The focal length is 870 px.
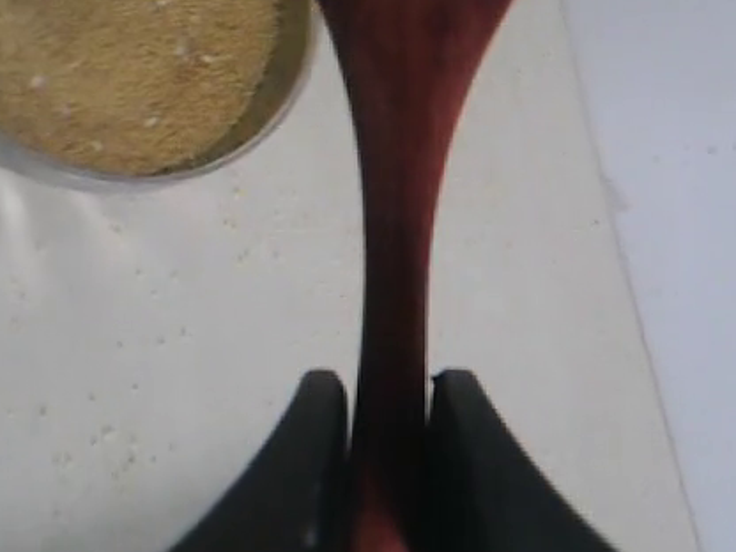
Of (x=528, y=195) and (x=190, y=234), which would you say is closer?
(x=190, y=234)

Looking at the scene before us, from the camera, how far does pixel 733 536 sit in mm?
488

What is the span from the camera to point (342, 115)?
0.38 meters

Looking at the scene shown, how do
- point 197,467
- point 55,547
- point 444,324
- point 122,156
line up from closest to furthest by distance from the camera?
point 122,156, point 55,547, point 197,467, point 444,324

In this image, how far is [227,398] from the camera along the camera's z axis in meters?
0.33

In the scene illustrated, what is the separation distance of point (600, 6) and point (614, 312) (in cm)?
16.8

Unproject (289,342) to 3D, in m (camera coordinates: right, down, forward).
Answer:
(-0.031, 0.026, 0.349)

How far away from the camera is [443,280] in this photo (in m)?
0.40

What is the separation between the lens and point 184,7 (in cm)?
28.3

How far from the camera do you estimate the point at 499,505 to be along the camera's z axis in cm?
8.5

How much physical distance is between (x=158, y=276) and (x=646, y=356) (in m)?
0.30

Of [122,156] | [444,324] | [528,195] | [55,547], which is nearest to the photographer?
[122,156]

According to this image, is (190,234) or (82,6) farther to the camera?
(190,234)

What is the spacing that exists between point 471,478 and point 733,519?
0.45 meters

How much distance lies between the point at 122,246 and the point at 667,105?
0.945ft

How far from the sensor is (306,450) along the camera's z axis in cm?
9.5

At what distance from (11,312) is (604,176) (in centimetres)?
32.5

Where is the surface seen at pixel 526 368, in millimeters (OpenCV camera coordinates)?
(78, 46, 433)

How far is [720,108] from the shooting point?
424mm

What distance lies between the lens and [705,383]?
473mm

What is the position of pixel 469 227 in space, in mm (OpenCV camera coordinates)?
(49, -23, 418)

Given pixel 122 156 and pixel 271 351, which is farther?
pixel 271 351

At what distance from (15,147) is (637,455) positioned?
37.2cm
